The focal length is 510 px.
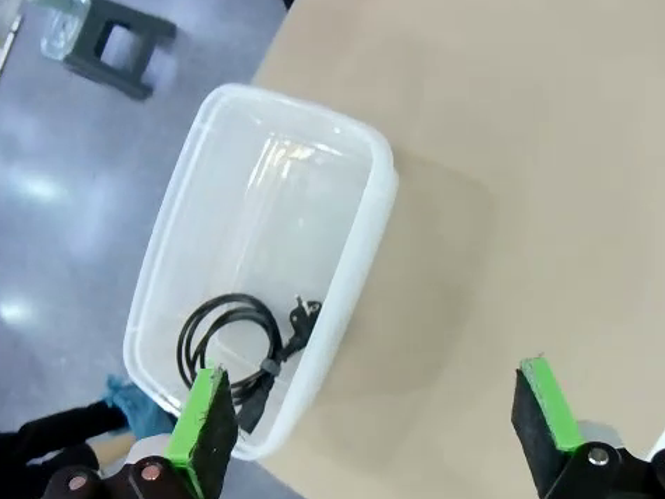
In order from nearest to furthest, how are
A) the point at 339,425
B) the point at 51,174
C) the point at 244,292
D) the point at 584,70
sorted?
the point at 584,70 → the point at 339,425 → the point at 244,292 → the point at 51,174

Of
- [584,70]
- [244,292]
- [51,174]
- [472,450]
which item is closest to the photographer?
[584,70]

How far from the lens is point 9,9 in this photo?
2.507 meters

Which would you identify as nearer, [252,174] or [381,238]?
[381,238]

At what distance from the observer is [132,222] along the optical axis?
6.217 ft

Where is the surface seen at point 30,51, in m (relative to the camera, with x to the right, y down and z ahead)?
(-1.702, -1.079, 2.326)

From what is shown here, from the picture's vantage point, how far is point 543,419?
4.25 inches

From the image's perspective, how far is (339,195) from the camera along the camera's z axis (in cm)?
54.4

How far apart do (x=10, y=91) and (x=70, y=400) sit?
1.717m

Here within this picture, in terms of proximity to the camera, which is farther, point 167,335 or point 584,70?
point 167,335

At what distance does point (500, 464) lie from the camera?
1.540ft

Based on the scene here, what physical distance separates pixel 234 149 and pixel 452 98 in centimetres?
24.0

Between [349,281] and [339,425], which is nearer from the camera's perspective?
[349,281]

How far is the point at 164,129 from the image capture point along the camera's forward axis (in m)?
1.842

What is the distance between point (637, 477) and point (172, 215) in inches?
19.45

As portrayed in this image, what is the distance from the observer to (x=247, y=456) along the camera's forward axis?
1.467ft

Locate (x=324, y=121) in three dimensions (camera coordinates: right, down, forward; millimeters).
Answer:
(-9, -116, 452)

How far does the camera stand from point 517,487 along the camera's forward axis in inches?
18.14

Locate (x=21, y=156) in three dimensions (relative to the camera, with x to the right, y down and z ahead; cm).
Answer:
(-162.7, -47.2, 227.6)

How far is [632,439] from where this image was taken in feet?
1.364

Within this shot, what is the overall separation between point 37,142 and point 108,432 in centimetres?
147.9

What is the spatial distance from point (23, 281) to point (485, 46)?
8.115 ft

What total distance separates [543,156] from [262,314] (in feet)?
1.118
